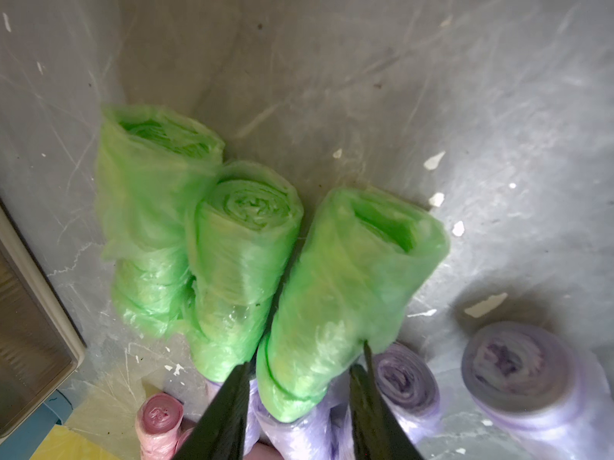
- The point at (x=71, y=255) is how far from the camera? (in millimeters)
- 181 mm
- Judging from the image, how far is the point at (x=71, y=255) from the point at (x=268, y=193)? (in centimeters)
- 18.6 cm
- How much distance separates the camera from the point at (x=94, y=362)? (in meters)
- 0.283 m
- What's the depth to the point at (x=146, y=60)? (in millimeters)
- 96 mm
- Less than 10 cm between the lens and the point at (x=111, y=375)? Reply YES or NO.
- NO
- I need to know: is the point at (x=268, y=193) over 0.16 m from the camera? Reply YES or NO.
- NO
